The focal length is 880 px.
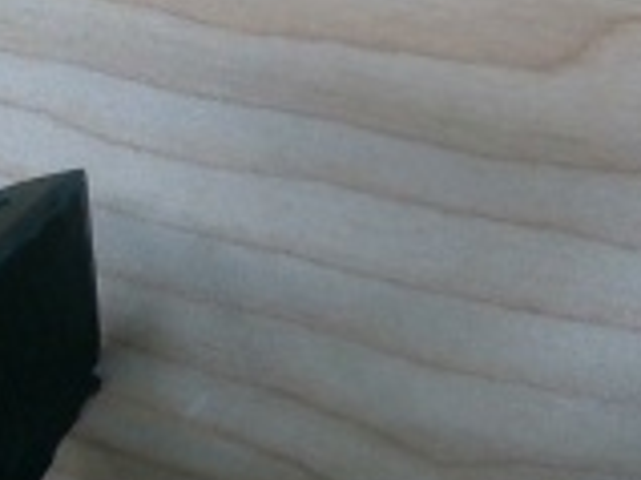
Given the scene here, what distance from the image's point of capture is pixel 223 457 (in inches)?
3.87

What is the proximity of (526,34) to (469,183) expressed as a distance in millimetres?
25

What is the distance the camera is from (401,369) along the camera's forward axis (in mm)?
101

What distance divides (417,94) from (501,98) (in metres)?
0.011

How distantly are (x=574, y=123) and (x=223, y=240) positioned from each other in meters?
0.048

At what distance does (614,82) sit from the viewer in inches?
4.55

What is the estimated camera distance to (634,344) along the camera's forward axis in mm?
101

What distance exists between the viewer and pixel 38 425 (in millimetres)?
80

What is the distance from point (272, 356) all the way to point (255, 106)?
0.034 metres

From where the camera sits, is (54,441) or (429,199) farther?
(429,199)

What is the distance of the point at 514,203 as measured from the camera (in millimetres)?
109

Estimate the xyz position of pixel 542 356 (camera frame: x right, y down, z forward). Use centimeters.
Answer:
(2.6, 1.3, 10.1)

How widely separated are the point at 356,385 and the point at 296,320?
0.010 m

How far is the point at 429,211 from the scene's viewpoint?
0.109 m

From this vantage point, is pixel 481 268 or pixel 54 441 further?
pixel 481 268

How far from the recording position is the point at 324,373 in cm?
10.2

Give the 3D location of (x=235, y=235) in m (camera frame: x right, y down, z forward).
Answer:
(-0.010, -0.001, 0.109)

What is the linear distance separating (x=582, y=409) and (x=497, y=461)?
0.011 metres

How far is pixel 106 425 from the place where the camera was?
0.101m

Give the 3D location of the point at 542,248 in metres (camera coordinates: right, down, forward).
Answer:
(0.027, 0.001, 0.106)
